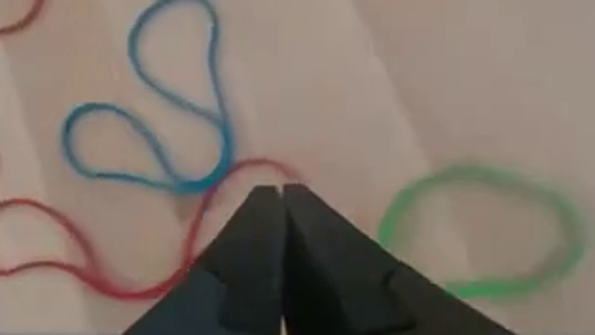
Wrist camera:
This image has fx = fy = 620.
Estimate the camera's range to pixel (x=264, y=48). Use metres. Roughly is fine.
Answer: Somewhere near 0.24 m.
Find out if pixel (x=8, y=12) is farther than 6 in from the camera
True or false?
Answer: true
